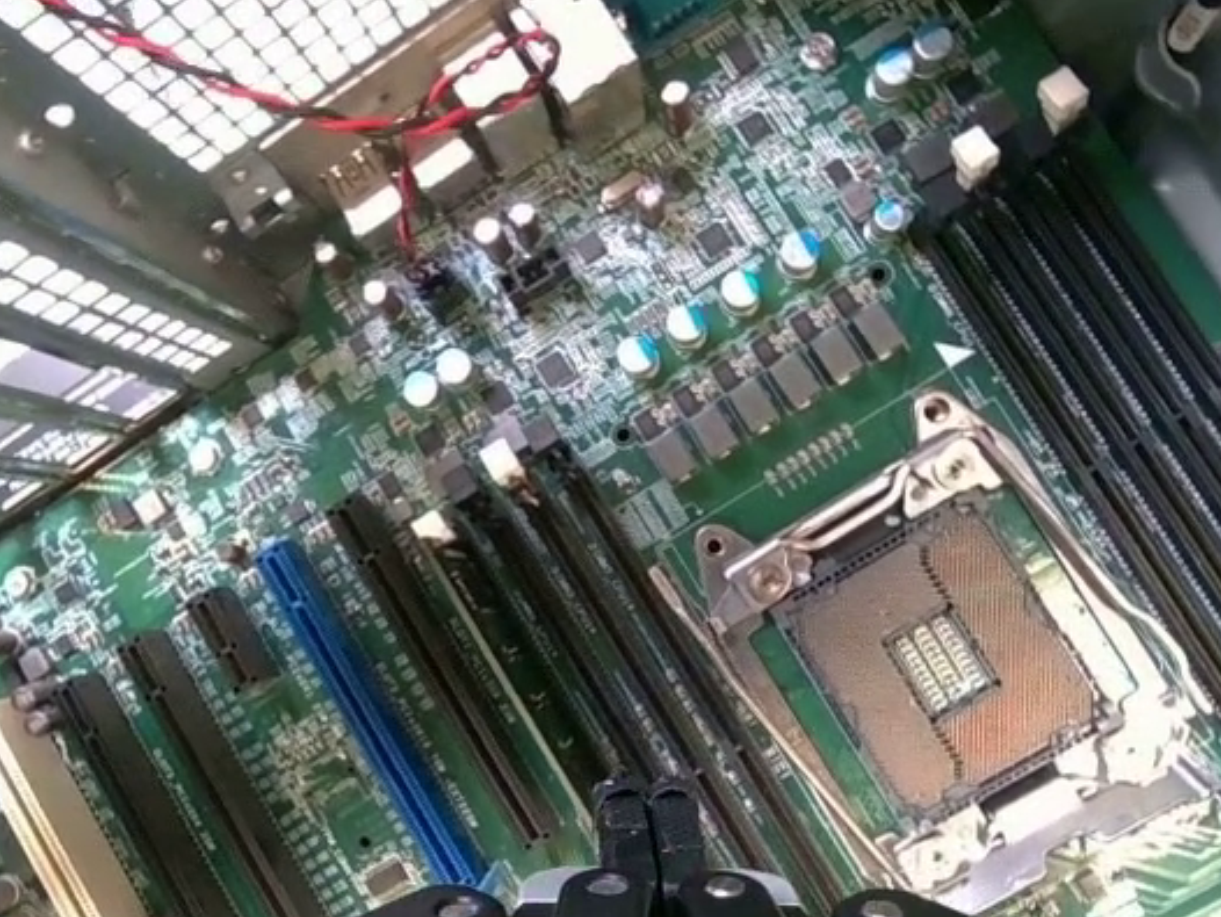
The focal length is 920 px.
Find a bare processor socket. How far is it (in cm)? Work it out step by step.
Location: (950, 665)
Opposite edges: (873, 550), (1013, 777)
Size in pixels = √((1013 - 873)² + (777 - 550)²) = 267 px
True size ≈ 5.7 cm
Depth = focal length · true size / size in pixels = 920 · 5.7 / 267 = 19.6 cm
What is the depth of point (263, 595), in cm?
22.0
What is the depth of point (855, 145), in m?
0.202
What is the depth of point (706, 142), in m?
0.206
